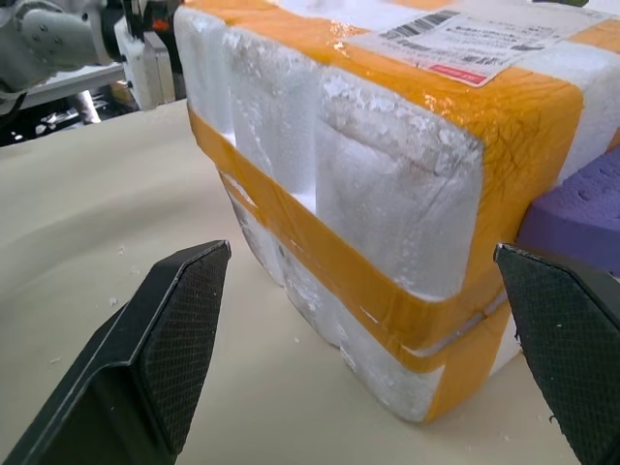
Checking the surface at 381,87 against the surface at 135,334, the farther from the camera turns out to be the surface at 381,87.
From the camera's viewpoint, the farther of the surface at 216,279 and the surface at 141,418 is the surface at 216,279.
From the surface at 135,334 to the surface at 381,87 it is 3 inches.
